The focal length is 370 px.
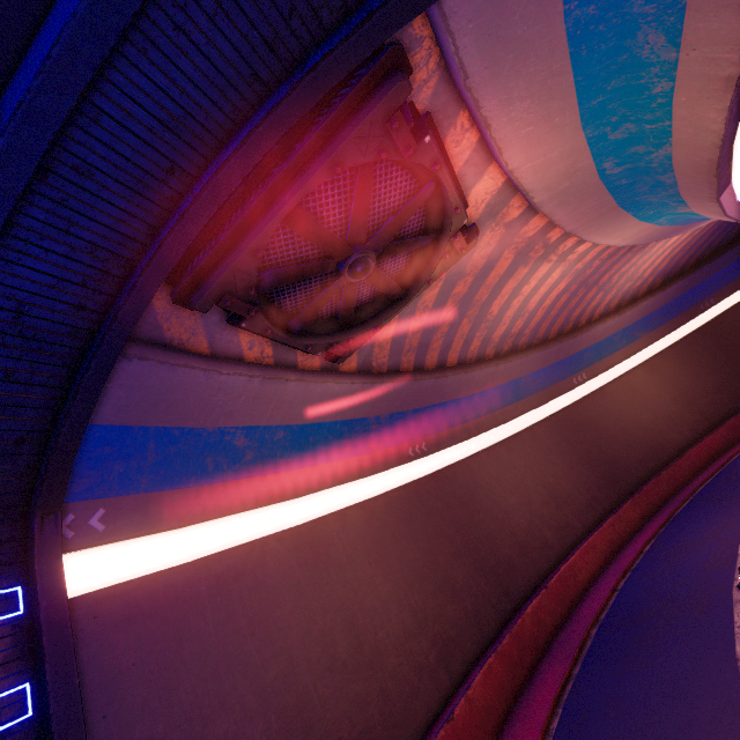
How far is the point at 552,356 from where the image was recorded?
2497 centimetres

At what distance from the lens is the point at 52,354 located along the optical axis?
6312 millimetres

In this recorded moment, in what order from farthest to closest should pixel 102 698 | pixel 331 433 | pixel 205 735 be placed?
pixel 331 433, pixel 205 735, pixel 102 698

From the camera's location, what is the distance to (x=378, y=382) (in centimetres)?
1473

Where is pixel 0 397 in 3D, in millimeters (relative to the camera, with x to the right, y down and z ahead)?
(-5979, 440, 5988)

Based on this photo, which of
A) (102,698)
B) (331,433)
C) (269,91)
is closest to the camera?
(269,91)

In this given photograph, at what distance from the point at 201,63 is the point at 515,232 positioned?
10.6m

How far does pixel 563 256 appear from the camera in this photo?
16.3 m

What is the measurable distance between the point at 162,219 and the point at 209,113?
1.84 m

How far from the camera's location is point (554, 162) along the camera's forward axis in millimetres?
8891

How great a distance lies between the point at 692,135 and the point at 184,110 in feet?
31.9

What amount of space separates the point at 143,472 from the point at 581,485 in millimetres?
22671

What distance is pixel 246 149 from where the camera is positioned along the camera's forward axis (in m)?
5.79

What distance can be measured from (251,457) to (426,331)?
8.46 metres

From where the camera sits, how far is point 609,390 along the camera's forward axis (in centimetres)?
2741

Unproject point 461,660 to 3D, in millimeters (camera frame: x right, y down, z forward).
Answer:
(3036, 9603, 12219)

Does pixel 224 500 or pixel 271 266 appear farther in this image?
pixel 224 500

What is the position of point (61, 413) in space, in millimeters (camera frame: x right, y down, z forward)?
(-5540, 780, 6652)

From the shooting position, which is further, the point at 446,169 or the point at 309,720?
the point at 309,720

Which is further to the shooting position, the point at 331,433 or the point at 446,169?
the point at 331,433

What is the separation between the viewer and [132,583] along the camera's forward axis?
7.64 meters

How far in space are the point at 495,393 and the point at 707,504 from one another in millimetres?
11133

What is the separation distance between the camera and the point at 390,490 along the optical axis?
15.5 meters
